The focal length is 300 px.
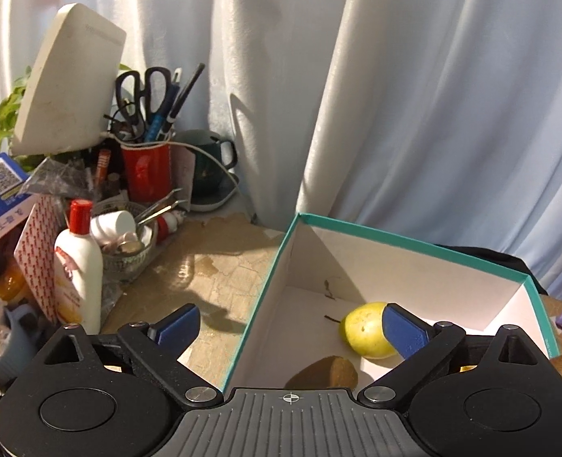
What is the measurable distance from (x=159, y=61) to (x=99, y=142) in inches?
7.43

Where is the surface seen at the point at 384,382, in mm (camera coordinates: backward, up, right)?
(-65, -38, 25)

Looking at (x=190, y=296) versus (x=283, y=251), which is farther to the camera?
(x=190, y=296)

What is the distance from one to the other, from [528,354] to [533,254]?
0.604 m

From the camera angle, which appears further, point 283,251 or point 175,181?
point 175,181

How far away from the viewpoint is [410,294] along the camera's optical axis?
0.322 meters

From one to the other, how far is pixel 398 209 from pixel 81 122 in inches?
19.68

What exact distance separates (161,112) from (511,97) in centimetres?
51.6

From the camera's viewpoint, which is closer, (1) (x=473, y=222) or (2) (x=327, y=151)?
(2) (x=327, y=151)

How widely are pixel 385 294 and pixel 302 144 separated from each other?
237mm

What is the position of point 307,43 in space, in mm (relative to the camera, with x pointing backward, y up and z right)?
(-342, 241, 33)

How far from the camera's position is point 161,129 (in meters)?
0.377

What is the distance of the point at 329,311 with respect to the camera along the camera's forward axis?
0.339m

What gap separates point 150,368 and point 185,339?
0.042 metres

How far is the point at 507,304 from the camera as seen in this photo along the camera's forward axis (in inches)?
11.32

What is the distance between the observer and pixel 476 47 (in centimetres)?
29.0

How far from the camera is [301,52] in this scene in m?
0.350

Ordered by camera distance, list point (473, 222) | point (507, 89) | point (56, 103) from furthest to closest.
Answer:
point (473, 222) > point (507, 89) > point (56, 103)

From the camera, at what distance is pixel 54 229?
31.7 cm

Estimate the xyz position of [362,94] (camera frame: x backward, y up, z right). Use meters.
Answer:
(-0.363, 0.178, 0.107)

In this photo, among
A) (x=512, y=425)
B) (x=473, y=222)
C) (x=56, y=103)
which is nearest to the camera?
(x=512, y=425)

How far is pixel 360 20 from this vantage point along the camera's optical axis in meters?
0.287

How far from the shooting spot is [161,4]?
36.9 centimetres
